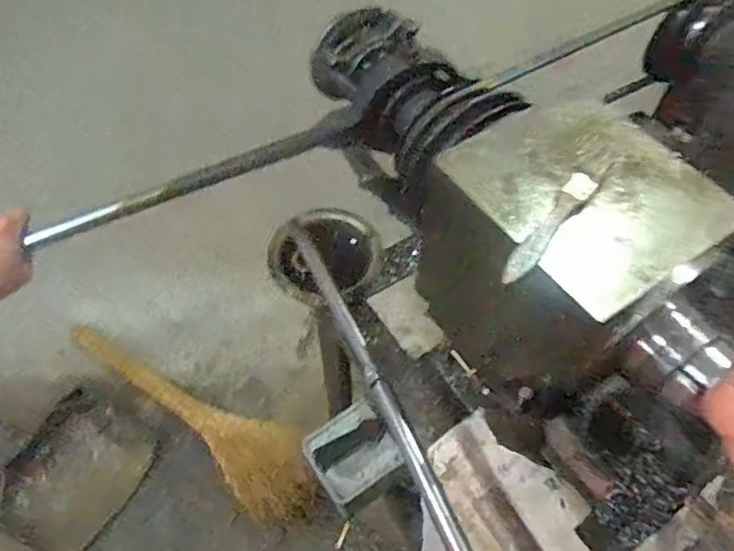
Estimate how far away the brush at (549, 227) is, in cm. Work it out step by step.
Opposite edges: (589, 176), (505, 283)
Actual size parallel to the image plane: about 9.4 cm
Size in pixels = sqrt((589 - 505)^2 + (283 - 176)^2) = 136 px
Focal length: about 590 px
Depth = focal length * actual size / size in pixels = 590 * 9.4 / 136 = 40.8 cm
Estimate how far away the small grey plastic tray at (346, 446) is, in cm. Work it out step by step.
Opposite edges: (320, 483), (390, 435)
Actual size parallel to the image plane: about 9.7 cm
Size in pixels = sqrt((390 - 320)^2 + (483 - 435)^2) = 85 px
Depth = focal length * actual size / size in pixels = 590 * 9.7 / 85 = 67.3 cm
